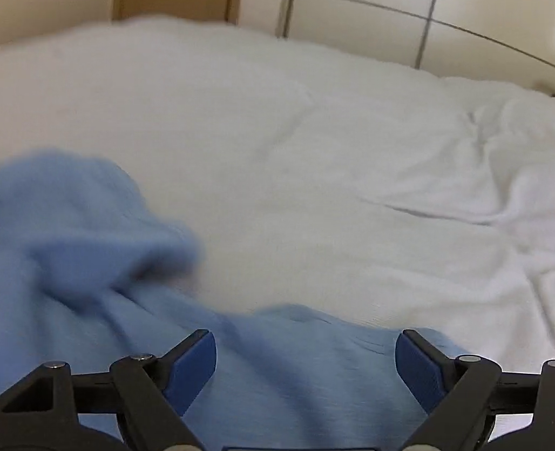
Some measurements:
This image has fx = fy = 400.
What is the depth value of point (526, 323)? No need to be exact.
24 cm
What is the depth value of point (344, 264)? No need to be exact.
29 cm
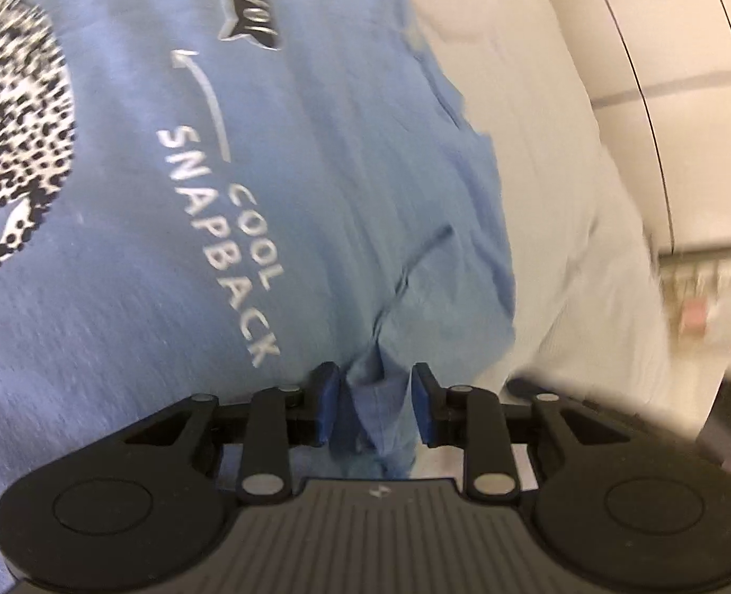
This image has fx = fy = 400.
What is the depth value of point (305, 50)? No need to be exact.
17 cm
What is the depth value of point (163, 64)? No need to be exact.
11 cm
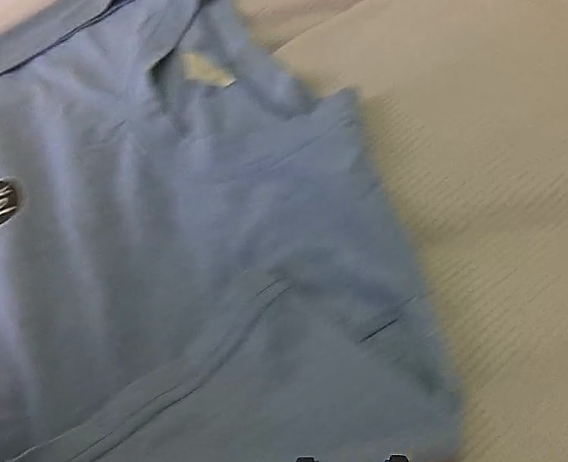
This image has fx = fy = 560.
What is the depth value of point (276, 39)? No need to be exact.
33 cm
What is the depth value of point (565, 387)? No need to be exact.
17 cm
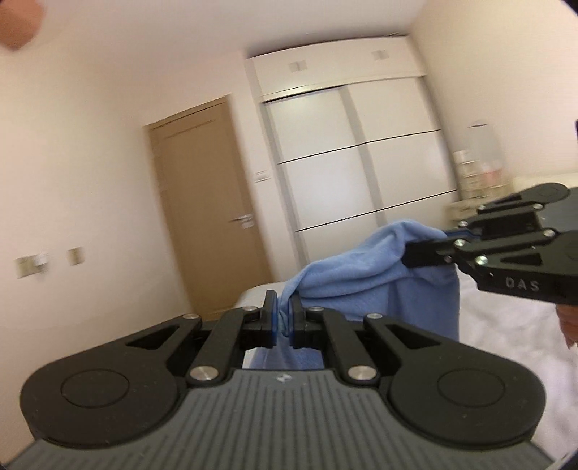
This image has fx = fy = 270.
What is the depth value of point (333, 162)? No need to be exact.
274 cm
What is the depth value of point (370, 157)? No need to be exact.
262 cm
